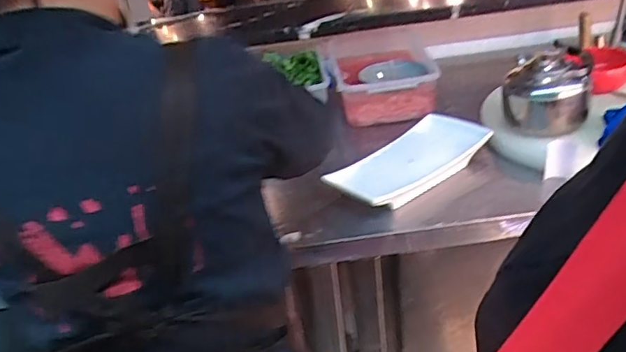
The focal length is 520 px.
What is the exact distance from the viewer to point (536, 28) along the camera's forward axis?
159.5 centimetres

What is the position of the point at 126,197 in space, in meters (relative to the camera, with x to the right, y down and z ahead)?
(-0.175, 0.020, 0.490)

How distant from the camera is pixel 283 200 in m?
1.010

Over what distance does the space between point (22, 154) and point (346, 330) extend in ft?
2.677

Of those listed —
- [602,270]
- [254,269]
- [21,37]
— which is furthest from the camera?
[254,269]

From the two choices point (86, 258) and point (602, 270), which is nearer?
point (602, 270)

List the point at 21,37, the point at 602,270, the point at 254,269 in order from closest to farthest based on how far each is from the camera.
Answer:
the point at 602,270 < the point at 21,37 < the point at 254,269

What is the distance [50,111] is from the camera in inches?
19.08

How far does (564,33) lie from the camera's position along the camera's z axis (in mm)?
1593

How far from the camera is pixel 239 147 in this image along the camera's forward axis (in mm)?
546

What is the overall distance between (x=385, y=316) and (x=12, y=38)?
0.808 m

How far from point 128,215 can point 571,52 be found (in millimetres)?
936

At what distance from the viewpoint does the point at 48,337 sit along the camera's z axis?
565 mm

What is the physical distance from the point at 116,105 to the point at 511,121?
83.8 centimetres

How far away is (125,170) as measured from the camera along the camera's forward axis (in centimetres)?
48.5

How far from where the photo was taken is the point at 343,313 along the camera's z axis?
110.7 centimetres

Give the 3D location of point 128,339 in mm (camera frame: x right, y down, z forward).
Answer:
(-192, 170, 541)

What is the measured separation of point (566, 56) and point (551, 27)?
0.637 meters

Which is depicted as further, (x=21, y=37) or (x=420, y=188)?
(x=420, y=188)

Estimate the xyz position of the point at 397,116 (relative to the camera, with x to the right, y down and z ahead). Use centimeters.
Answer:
(20.8, -14.4, 127.3)

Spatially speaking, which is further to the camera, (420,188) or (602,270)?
(420,188)

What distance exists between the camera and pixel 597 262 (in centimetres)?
23.1

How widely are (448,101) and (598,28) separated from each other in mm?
505
